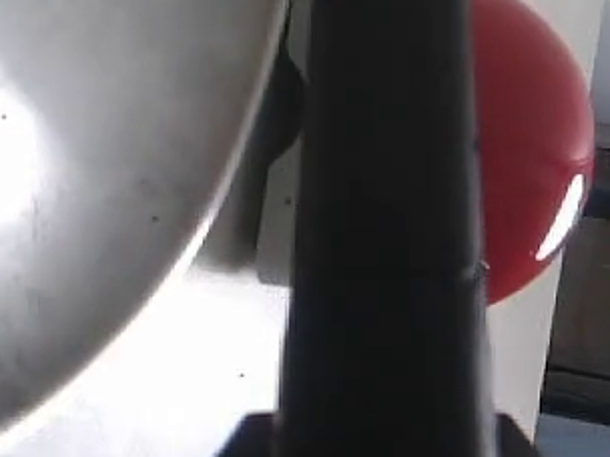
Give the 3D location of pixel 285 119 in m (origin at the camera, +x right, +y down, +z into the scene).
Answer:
(-0.005, -0.027, 0.244)

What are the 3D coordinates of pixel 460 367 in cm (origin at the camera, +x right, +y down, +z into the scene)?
(1.3, 1.2, 8.4)

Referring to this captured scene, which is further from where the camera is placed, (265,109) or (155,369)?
(265,109)

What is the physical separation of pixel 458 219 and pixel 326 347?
1.7 cm

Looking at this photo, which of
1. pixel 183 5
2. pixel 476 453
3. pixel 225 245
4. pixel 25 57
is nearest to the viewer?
pixel 476 453

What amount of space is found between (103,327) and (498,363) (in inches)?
19.84

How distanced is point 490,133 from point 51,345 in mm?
119

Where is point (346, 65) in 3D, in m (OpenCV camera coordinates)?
(0.004, -0.016, 0.095)

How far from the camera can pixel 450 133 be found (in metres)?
0.093

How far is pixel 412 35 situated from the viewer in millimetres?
96

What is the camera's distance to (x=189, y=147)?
188 mm

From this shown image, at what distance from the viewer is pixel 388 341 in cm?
8.4

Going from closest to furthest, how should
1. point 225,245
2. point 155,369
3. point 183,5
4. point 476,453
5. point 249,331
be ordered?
point 476,453, point 183,5, point 155,369, point 225,245, point 249,331

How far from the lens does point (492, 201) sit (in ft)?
0.766

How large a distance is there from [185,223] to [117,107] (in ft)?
0.080

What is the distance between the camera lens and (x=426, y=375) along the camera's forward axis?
0.083m

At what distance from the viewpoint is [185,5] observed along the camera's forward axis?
0.188 metres

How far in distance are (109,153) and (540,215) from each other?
116mm

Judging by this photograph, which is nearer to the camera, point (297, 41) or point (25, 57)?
point (25, 57)

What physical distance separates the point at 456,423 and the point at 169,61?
0.120 metres

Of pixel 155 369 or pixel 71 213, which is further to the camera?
pixel 155 369

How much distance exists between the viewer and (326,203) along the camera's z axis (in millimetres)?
90

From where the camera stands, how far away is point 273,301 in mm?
270
